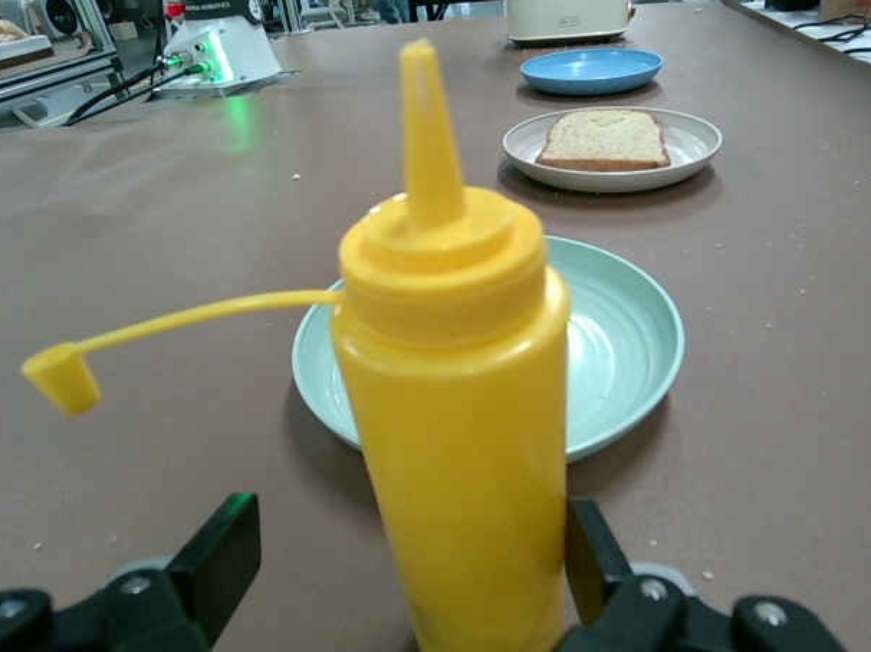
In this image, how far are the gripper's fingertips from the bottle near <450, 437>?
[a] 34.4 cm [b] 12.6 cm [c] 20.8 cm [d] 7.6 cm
d
